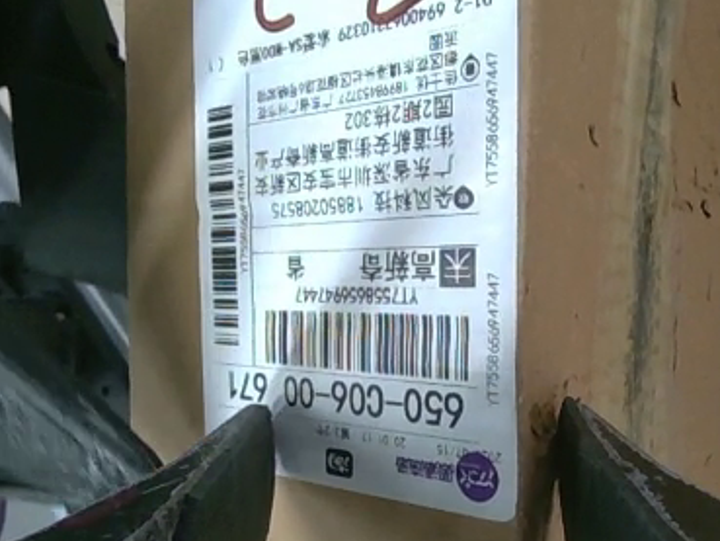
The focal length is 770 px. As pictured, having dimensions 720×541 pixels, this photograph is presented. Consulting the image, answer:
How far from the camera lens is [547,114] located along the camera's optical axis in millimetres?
122

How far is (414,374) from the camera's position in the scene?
0.13 metres

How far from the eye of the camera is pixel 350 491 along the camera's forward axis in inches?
5.41

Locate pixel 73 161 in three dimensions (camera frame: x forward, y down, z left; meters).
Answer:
(0.213, -0.029, 0.076)

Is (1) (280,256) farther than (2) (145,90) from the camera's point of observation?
No

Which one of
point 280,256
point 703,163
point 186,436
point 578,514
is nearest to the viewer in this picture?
point 578,514

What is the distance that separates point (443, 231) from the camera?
0.12m

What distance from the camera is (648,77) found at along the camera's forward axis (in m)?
0.16

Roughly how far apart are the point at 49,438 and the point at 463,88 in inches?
3.95

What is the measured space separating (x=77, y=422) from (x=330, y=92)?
0.254 feet

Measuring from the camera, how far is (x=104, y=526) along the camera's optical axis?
91 mm

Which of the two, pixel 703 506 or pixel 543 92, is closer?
pixel 703 506

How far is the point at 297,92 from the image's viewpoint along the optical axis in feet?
0.48

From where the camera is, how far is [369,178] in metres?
0.14

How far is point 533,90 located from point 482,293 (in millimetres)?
32

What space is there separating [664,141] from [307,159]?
86mm

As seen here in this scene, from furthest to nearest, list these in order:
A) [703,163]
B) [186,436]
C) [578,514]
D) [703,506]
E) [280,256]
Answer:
1. [703,163]
2. [186,436]
3. [280,256]
4. [578,514]
5. [703,506]

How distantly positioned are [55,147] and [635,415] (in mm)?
163

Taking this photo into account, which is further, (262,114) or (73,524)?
(262,114)

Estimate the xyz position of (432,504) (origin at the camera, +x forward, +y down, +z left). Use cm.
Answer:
(12.6, 3.9, -1.2)

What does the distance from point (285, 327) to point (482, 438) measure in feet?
0.15

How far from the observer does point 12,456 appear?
0.15 m

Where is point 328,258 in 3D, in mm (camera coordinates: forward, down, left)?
(141, -2, 5)
